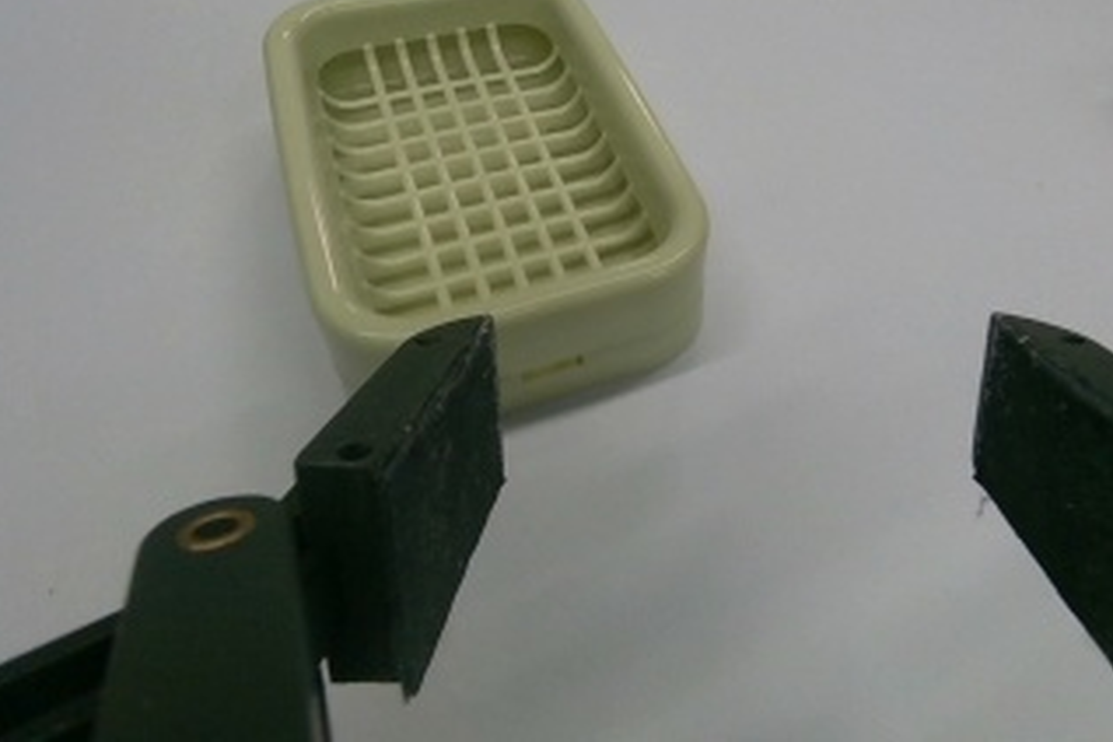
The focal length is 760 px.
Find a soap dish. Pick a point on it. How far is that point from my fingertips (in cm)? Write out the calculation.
Where the fingertips would meet: pixel (726, 372), depth: about 11.4 cm
Soap dish: pixel (488, 183), depth: about 19.0 cm
Forward = object depth - fingertip depth = 19.0 - 11.4 = 7.6 cm
Right of the fingertips: about -5.3 cm
Down from the fingertips: about -4.2 cm
Distance = sqrt(forward^2 + right^2 + down^2) = sqrt(7.6^2 + (-5.3)^2 + (-4.2)^2) = 10.2 cm
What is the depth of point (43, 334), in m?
0.175
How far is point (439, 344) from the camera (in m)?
0.092
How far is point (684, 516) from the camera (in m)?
0.161
